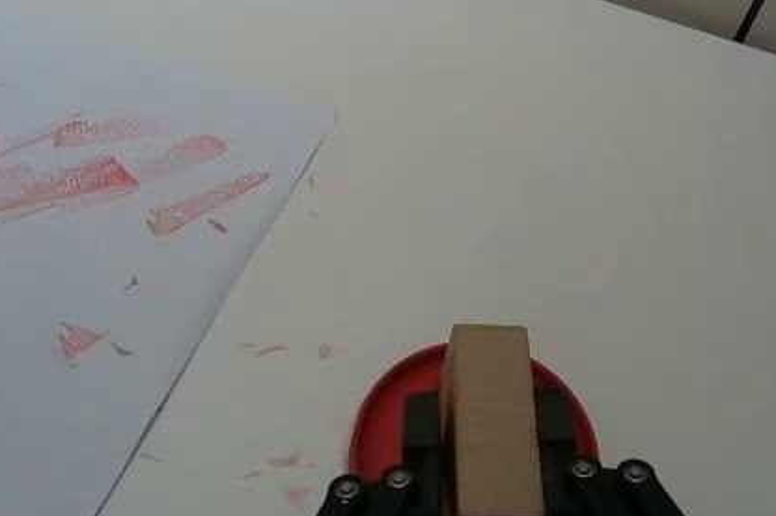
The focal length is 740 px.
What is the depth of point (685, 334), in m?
0.243
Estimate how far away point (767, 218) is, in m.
0.278
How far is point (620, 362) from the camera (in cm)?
23.3
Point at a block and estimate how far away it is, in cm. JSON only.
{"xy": [487, 390], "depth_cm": 15.7}
